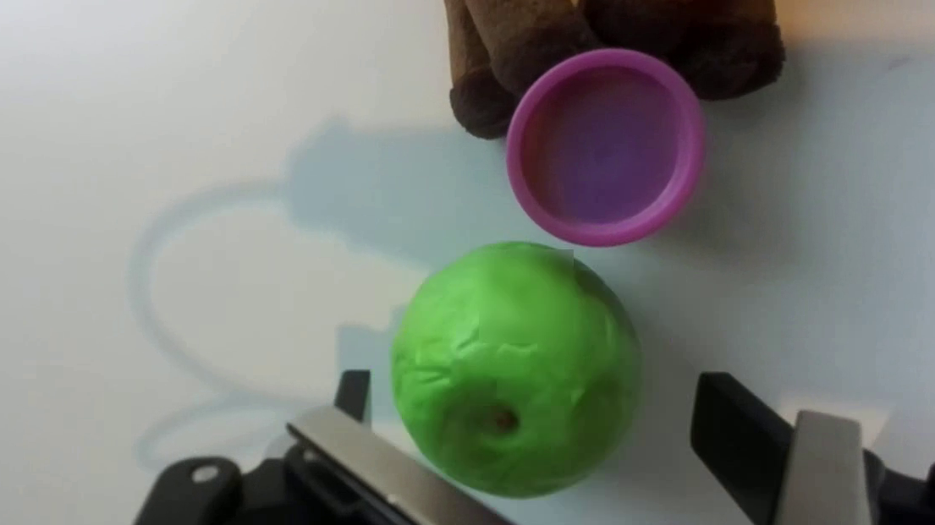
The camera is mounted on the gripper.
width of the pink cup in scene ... 4.8 centimeters.
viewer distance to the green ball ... 15.1 centimeters.
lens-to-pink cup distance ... 16.1 centimeters.
